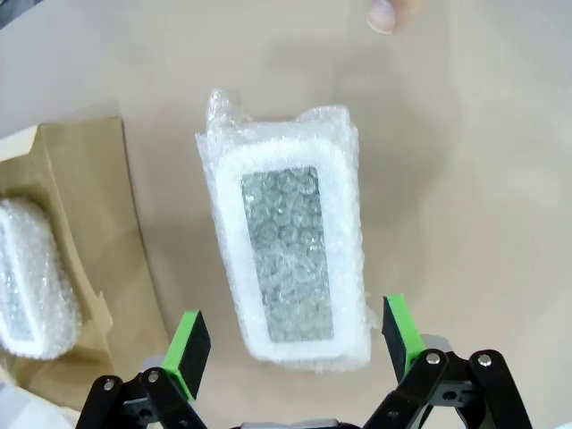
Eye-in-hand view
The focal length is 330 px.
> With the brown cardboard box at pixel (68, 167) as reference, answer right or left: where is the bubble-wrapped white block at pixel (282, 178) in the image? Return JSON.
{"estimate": "right"}
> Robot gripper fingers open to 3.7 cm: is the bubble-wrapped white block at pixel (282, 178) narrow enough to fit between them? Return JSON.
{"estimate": false}
